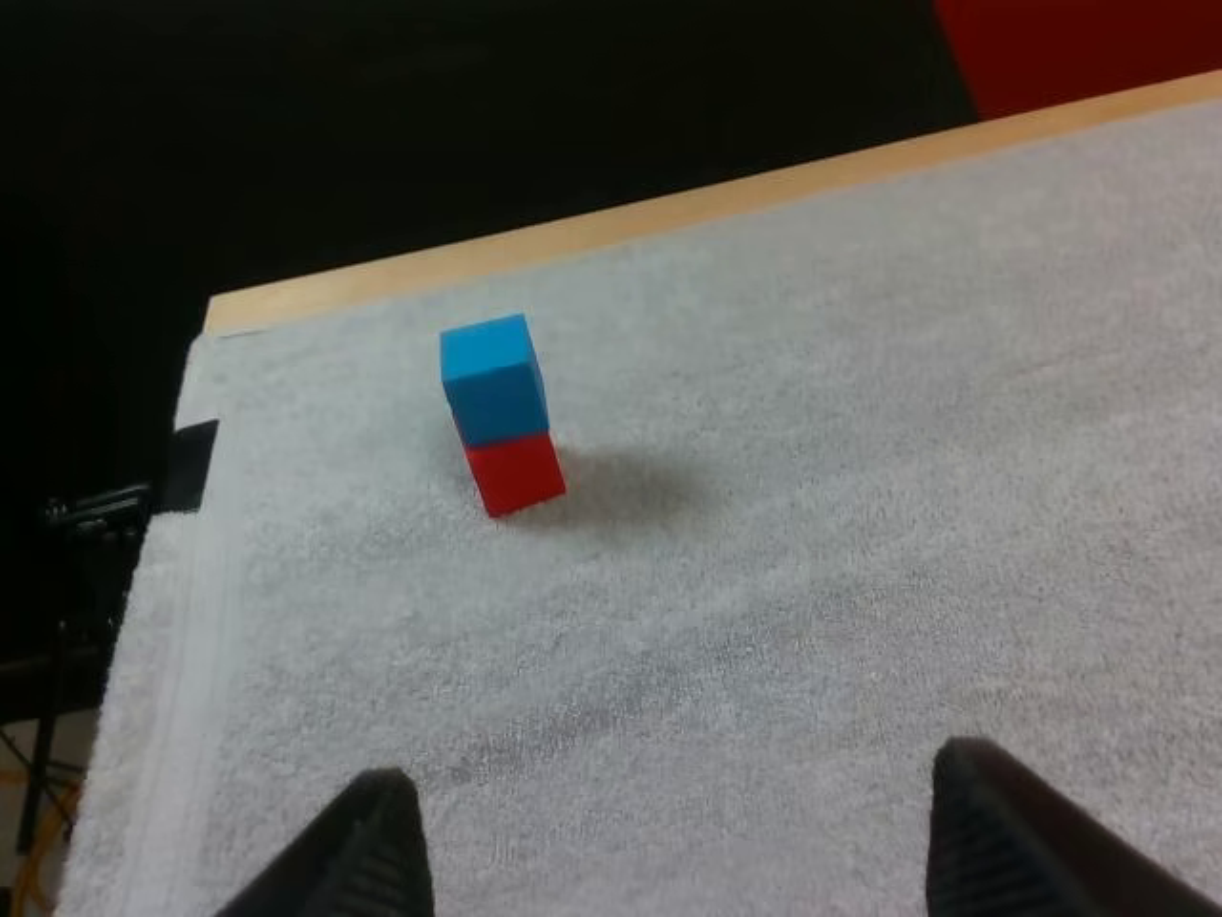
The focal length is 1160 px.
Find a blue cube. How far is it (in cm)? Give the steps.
Pixel: (489, 367)
Edge pixels: (479, 323), (505, 440)
Size in pixels = √((505 − 479)² + (440 − 323)²) = 120 px
Physical size ≈ 5.4 cm
Depth = focal length × physical size ÷ size in pixels = 1160 × 5.4 ÷ 120 = 52.2 cm
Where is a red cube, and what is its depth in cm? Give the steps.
Pixel: (516, 472)
Edge pixels: (477, 482), (555, 456)
Size in pixels = √((555 − 477)² + (482 − 456)²) = 82 px
Physical size ≈ 3.7 cm
Depth = focal length × physical size ÷ size in pixels = 1160 × 3.7 ÷ 82 = 52.3 cm
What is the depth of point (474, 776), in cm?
44.3
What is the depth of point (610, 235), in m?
0.711
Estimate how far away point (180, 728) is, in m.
0.484
